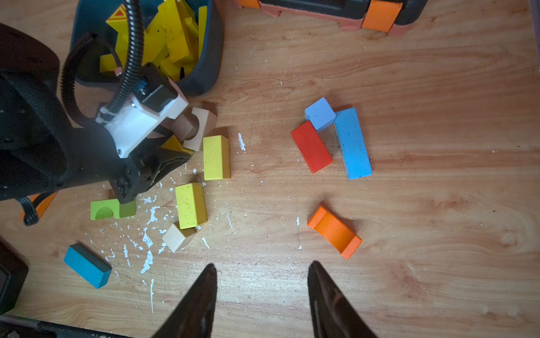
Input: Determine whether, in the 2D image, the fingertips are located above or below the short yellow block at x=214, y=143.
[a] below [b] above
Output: a
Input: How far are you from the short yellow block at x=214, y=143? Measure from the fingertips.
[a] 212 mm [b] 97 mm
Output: a
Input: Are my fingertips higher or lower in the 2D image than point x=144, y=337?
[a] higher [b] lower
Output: a
